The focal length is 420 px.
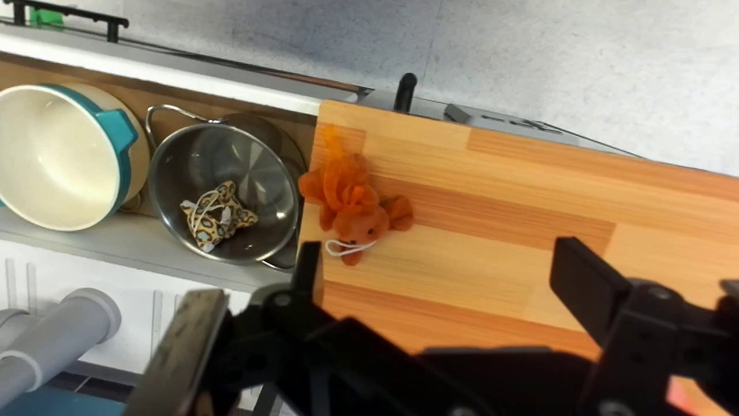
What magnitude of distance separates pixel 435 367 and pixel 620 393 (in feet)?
0.11

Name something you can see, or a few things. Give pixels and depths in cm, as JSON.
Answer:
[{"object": "orange plush toy", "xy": [359, 216], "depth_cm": 29.5}]

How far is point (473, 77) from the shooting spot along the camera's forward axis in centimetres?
80.1

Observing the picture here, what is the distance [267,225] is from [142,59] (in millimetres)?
181

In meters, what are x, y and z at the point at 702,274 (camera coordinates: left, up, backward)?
(-0.234, -0.046, -0.298)

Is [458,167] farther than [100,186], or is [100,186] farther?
[100,186]

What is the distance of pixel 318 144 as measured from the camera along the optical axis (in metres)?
0.31

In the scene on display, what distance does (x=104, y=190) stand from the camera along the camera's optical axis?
416 mm

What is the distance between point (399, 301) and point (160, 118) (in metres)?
0.28

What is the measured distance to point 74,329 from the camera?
12.87 inches

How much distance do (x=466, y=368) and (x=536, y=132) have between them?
28.9 centimetres

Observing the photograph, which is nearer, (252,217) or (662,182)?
(662,182)

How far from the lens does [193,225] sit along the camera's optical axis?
0.39 m

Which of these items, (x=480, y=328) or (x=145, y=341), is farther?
(x=145, y=341)

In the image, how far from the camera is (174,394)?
82 millimetres

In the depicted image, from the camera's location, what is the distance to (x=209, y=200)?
0.40m

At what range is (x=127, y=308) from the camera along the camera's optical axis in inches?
14.26

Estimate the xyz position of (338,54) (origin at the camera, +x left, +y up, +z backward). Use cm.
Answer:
(6.0, 30.1, -82.8)
